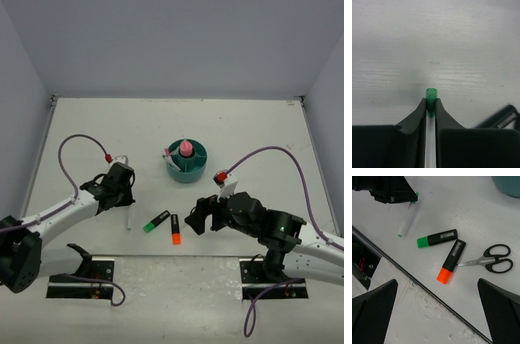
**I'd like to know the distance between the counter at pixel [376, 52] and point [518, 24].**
18.1 cm

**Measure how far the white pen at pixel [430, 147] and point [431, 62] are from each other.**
13.1 cm

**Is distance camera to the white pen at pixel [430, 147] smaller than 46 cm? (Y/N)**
Y

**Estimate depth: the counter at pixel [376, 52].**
15.9 cm

